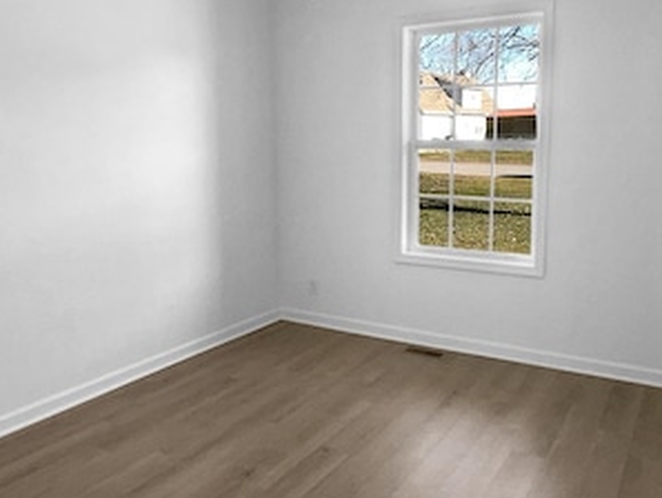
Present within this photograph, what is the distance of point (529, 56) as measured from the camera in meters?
4.32

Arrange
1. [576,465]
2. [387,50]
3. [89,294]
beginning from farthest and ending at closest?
[387,50], [89,294], [576,465]

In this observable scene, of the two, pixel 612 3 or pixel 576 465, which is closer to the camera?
pixel 576 465

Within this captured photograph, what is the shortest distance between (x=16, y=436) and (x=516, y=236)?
336 centimetres

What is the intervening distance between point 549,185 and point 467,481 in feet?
6.86

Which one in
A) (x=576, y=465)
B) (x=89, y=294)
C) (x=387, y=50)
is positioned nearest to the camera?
(x=576, y=465)

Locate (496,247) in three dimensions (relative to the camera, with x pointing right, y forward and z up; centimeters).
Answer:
(114, 464, -1)

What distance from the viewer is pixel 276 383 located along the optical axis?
3933 millimetres

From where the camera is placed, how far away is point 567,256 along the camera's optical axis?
4147 millimetres

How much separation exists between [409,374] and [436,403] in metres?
0.48

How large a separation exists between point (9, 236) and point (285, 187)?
7.69 ft

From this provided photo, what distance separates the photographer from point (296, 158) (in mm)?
5139

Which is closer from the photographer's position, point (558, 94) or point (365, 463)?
point (365, 463)

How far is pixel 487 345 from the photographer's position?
4.46 meters

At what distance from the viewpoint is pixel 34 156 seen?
339cm

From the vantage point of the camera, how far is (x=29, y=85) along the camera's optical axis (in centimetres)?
335

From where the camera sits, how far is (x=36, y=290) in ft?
11.2

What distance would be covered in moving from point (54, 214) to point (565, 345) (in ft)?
10.3

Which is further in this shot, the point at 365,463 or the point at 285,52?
the point at 285,52

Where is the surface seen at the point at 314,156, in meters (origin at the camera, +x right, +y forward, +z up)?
(-0.13, 5.06, 0.68)

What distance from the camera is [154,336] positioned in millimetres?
4189

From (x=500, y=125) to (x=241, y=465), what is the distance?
2.77 m

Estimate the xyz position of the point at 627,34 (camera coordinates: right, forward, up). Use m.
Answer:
(1.66, 3.86, 1.19)
